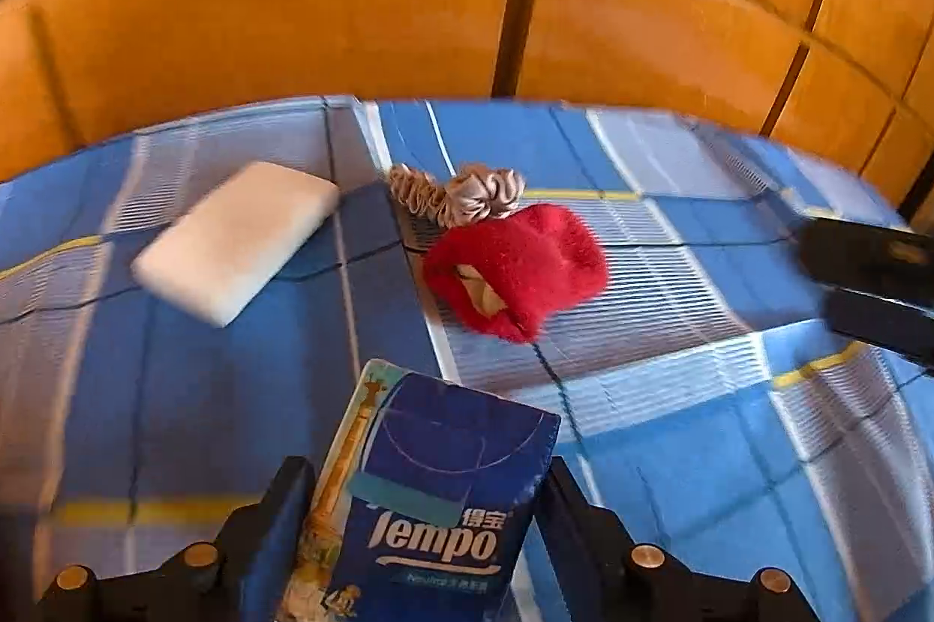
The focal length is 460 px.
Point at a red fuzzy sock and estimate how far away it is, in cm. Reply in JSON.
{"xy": [540, 257], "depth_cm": 18.3}
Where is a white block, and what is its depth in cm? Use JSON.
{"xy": [248, 226], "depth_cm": 19.8}
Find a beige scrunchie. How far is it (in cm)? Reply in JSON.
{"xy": [478, 192], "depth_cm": 18.0}
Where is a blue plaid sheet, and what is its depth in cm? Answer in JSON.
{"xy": [749, 440], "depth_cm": 17.3}
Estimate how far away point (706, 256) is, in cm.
25.2
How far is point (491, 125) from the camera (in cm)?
29.2
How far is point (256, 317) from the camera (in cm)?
18.9
